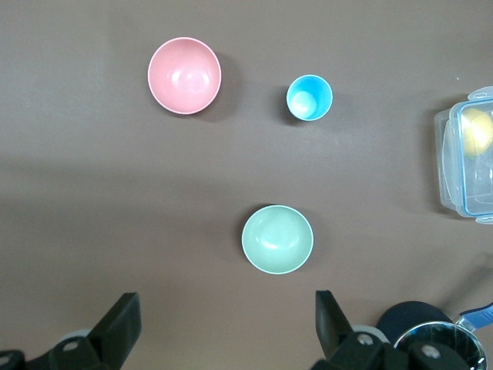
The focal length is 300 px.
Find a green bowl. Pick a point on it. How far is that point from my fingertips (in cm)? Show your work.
Where the fingertips would meet: at (228, 294), depth ≈ 16.4 cm
Green bowl: at (278, 234), depth ≈ 61.2 cm
Ahead = object depth - fingertip depth = 61.2 - 16.4 = 44.8 cm
Right of the fingertips ≈ 7.2 cm
Down from the fingertips ≈ 4.0 cm
Total distance = sqrt(ahead^2 + right^2 + down^2) = sqrt(44.8^2 + 7.2^2 + 4.0^2) = 45.6 cm
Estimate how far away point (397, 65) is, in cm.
56.3
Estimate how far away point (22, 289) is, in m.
0.662
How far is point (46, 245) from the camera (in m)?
0.646
